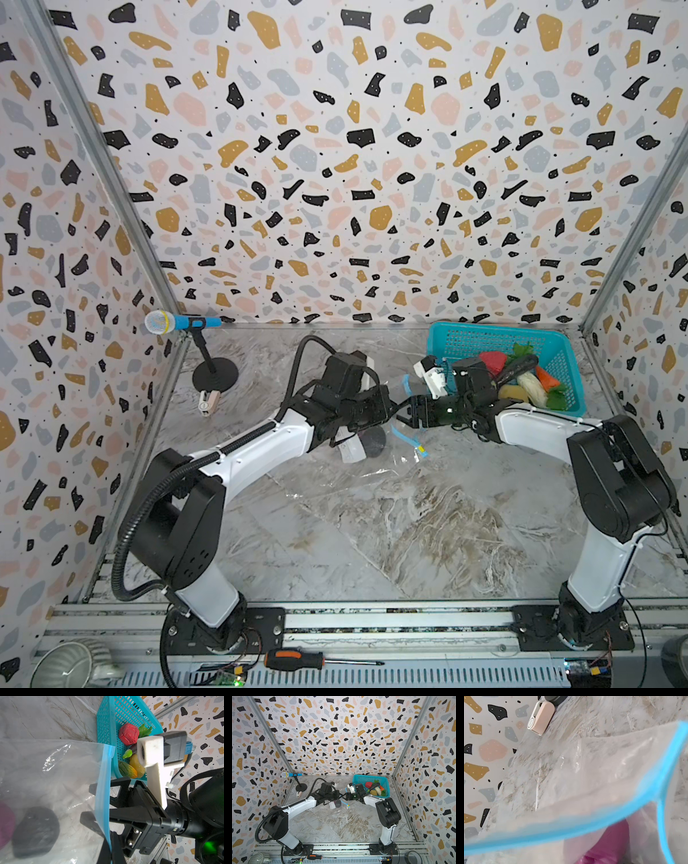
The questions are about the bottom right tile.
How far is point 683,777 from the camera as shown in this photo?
198 millimetres

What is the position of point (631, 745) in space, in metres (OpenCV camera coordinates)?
(0.069, -0.039, 0.270)

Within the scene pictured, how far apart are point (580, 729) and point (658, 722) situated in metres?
0.166

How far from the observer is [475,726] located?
0.643 m

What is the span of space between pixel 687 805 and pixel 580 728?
0.253 m

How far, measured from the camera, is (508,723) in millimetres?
667

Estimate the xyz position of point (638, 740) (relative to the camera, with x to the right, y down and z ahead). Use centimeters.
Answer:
(7.6, -4.5, 26.4)

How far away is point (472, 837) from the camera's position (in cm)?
70.7

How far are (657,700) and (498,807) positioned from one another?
451 millimetres

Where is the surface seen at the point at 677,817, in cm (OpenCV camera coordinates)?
(9.3, 3.2, 18.8)

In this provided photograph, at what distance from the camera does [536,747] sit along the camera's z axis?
521mm

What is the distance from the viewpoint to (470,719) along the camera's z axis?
0.637 meters

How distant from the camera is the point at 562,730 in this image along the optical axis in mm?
446

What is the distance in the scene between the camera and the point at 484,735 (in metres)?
0.654

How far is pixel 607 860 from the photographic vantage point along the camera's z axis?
20.0cm
